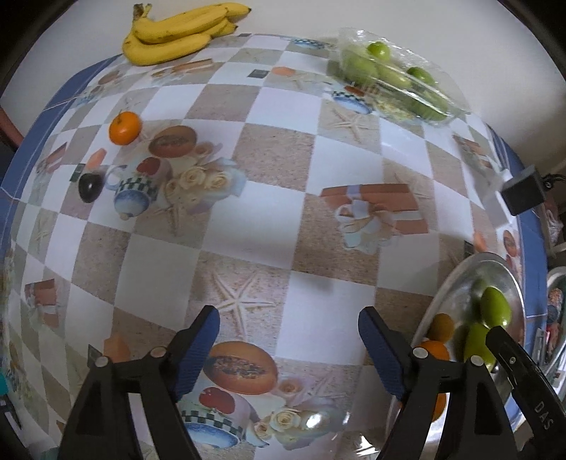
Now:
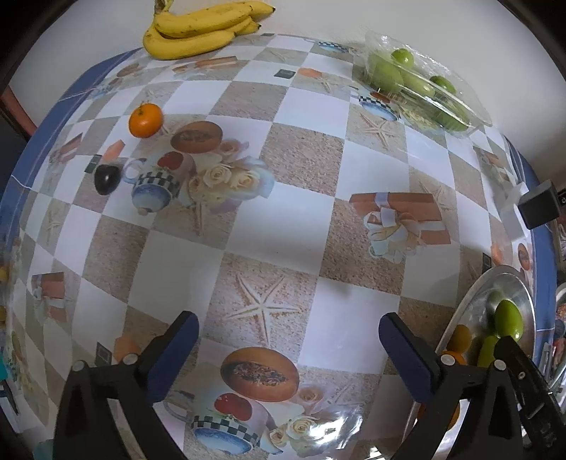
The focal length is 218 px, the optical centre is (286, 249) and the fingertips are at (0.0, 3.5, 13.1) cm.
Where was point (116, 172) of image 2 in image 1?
[98, 180]
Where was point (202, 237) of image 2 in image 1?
[179, 237]
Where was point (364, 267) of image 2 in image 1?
[337, 260]
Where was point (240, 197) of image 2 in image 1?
[214, 198]
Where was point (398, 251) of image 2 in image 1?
[372, 242]
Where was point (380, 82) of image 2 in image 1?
[354, 76]
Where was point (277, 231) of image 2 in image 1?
[249, 229]
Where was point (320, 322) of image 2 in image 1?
[295, 316]
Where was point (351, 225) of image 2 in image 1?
[322, 219]
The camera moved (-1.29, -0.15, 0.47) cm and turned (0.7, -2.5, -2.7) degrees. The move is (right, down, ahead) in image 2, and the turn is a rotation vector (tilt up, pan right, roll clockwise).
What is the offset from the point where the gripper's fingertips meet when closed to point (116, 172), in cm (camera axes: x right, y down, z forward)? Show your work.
In image 1: (98, 180)
Lens distortion: too large to triangulate
Estimated depth ≈ 14.1 cm
Right of the camera ≈ -15.3 cm
Down from the camera ≈ -6.8 cm
From the fingertips = (right, down, depth) - fingertips = (-15.3, -6.8, 14.1) - (0.0, 3.5, 13.1) = (-15.3, -10.3, 1.0) cm
Would the fingertips close on that exact spot? no
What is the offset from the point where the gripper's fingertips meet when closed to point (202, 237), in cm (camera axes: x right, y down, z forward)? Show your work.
In image 1: (179, 237)
Lens distortion: too large to triangulate
Estimated depth ≈ 14.7 cm
Right of the camera ≈ -6.0 cm
Down from the camera ≈ -0.8 cm
From the fingertips = (right, down, depth) - fingertips = (-6.0, -0.8, 14.7) - (0.0, 3.5, 13.1) = (-6.0, -4.3, 1.6) cm
Would the fingertips close on that exact spot? no
